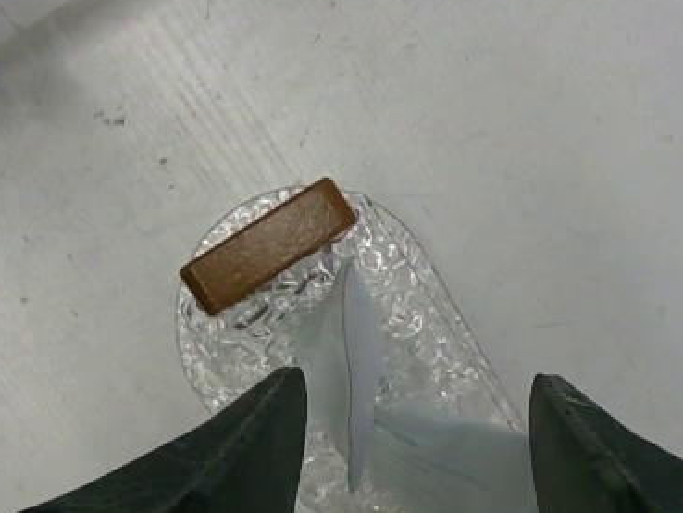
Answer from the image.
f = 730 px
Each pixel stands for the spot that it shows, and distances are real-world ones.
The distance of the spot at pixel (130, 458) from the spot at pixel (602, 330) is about 22.4cm.
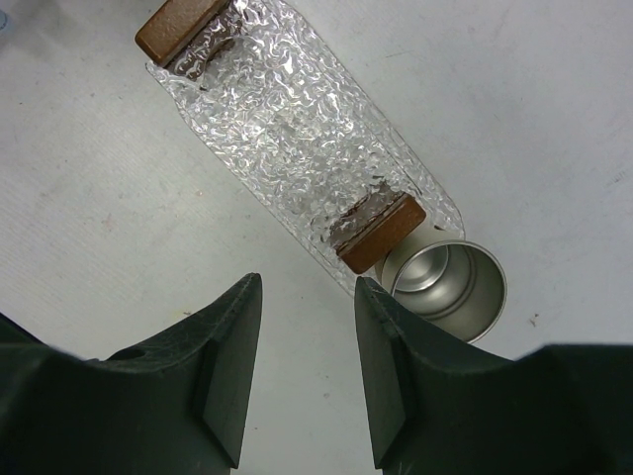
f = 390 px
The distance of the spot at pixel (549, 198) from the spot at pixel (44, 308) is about 44.2cm.
